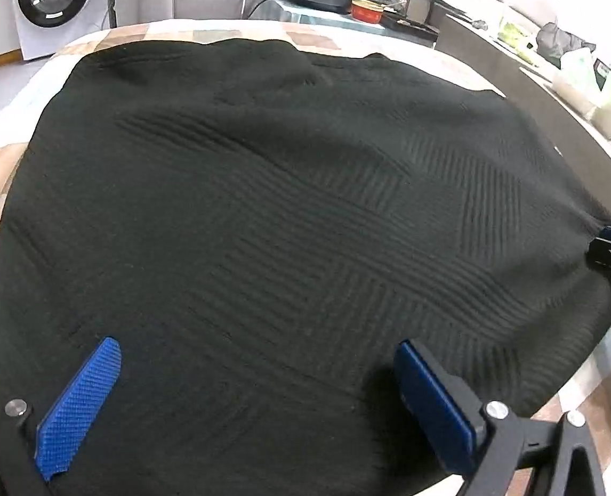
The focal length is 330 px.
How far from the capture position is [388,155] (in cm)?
21.3

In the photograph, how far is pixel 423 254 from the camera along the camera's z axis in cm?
16.4

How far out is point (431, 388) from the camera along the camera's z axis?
9.0 cm

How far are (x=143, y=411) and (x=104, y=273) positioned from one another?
61mm

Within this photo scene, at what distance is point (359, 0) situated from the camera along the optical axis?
0.957 m

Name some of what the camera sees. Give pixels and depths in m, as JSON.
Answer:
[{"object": "black ribbed knit garment", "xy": [266, 229], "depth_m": 0.153}, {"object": "red tin", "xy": [367, 8], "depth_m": 0.940}]

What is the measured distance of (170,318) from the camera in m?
0.116

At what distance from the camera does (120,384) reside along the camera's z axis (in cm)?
9.7

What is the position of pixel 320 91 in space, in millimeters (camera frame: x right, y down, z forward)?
(16, -131, 256)

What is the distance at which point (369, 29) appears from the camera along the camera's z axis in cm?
96.0

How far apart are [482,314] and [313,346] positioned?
0.092 metres

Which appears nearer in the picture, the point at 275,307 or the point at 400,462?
the point at 400,462

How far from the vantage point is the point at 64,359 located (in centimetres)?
9.4

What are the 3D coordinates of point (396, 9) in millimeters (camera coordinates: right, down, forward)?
(463, -1076, 1174)

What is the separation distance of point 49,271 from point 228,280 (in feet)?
0.271

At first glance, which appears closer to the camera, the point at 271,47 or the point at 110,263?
the point at 110,263

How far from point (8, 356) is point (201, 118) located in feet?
0.593

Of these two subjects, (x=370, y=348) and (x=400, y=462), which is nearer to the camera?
(x=400, y=462)
